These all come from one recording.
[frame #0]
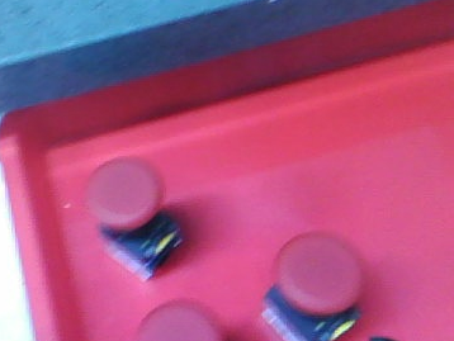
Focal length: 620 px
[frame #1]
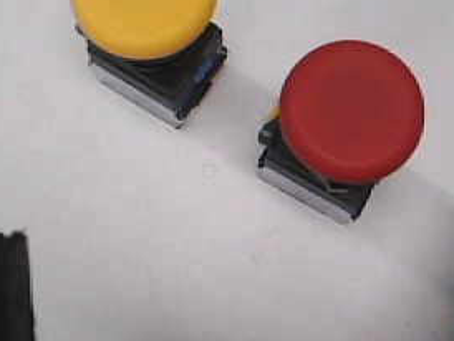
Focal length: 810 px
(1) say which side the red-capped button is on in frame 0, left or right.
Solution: left
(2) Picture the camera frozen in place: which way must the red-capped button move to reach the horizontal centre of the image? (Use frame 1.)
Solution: left
